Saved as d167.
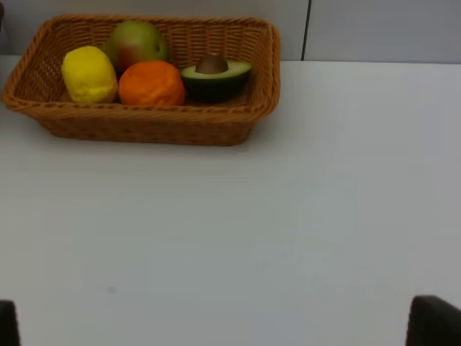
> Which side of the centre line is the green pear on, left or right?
left
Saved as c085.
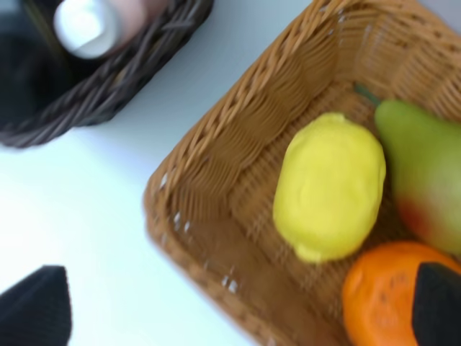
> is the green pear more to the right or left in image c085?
right
